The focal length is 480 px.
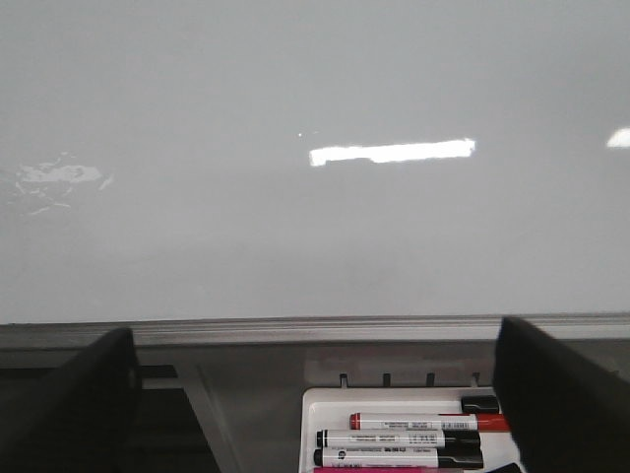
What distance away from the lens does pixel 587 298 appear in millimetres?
329

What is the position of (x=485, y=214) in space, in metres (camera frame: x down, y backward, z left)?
(-0.008, -0.324, -0.112)

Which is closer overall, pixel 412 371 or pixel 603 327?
pixel 603 327

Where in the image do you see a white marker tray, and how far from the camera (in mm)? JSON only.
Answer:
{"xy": [325, 403], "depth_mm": 454}

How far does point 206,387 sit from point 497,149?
0.325 m

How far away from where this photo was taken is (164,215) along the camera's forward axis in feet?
1.118

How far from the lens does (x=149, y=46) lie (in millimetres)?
324

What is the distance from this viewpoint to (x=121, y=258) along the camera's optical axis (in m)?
0.348

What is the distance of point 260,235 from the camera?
33.8 cm

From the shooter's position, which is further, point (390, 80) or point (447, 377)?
point (447, 377)

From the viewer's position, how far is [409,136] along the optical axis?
0.320 m

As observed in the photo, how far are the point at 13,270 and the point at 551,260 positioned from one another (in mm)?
382

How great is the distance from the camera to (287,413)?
0.484 m

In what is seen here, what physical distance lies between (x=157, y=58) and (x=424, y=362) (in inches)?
12.71

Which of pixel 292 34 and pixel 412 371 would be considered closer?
pixel 292 34

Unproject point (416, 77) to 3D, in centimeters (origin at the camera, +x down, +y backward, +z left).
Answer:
(-9.6, -31.3, -6.3)

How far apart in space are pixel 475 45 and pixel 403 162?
8.5cm

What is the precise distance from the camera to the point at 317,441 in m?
0.431
